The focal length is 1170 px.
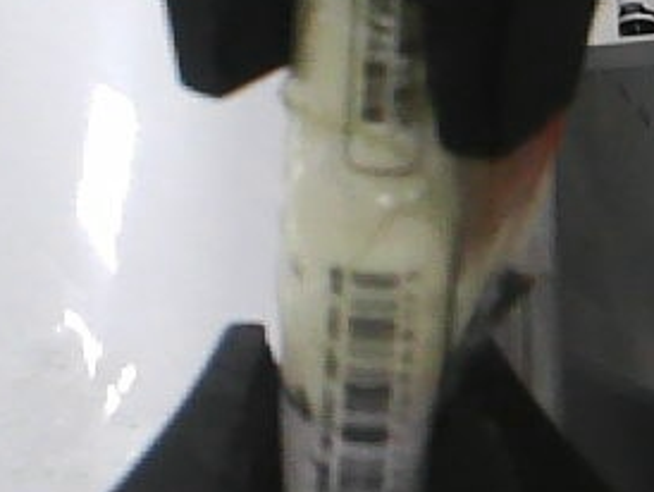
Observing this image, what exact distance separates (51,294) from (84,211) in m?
0.019

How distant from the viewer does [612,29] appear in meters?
0.454

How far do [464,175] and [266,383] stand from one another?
27 millimetres

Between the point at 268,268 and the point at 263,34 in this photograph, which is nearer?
the point at 263,34

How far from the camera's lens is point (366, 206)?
3.34 inches

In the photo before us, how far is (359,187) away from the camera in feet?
0.276

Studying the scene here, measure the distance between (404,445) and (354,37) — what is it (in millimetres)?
33

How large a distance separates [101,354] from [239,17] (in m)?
0.169

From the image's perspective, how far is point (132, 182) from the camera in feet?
0.846

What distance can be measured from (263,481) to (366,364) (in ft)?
0.037

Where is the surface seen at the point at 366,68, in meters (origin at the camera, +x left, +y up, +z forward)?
(-0.003, 0.012, 0.081)

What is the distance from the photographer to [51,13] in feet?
0.849

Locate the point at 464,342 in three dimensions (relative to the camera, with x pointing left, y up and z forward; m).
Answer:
(-0.011, -0.008, 0.098)

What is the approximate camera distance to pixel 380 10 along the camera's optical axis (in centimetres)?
7.9

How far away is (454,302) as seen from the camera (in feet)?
0.301

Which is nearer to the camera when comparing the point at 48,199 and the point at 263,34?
the point at 263,34

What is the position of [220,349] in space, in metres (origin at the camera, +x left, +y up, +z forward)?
(0.009, -0.009, 0.108)

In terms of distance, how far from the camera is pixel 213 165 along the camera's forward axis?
26.5 cm

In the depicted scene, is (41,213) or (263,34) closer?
(263,34)

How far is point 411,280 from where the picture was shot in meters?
0.087

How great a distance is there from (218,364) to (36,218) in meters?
0.155
